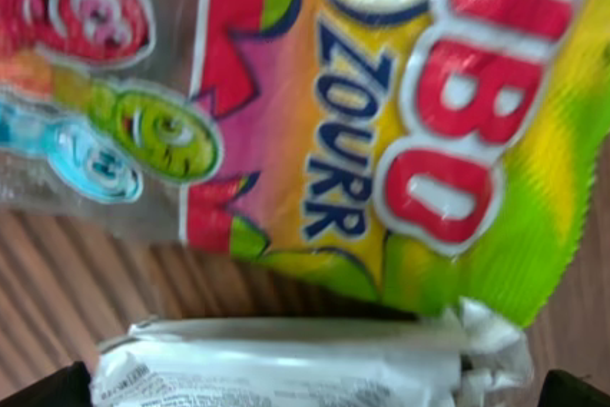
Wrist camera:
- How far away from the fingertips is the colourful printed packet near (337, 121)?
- approx 2.1 inches
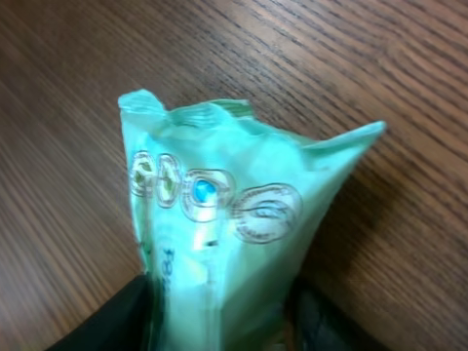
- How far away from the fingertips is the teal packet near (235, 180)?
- approx 1.7 inches
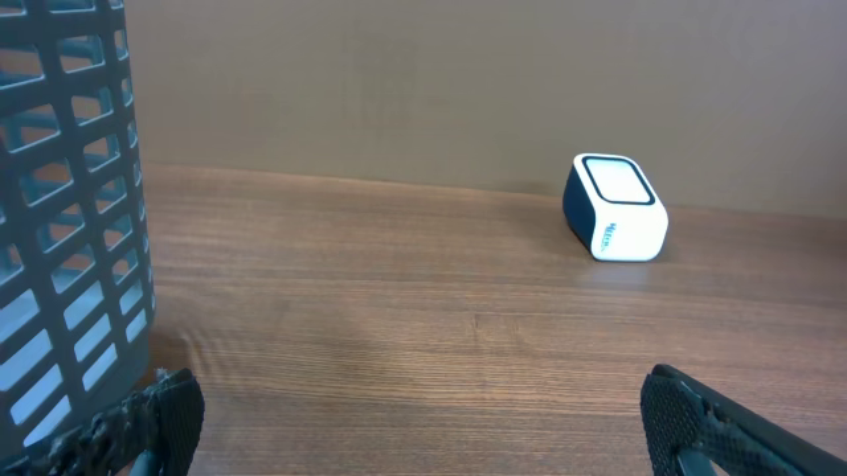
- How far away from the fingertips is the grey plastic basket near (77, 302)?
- approx 7.9 inches
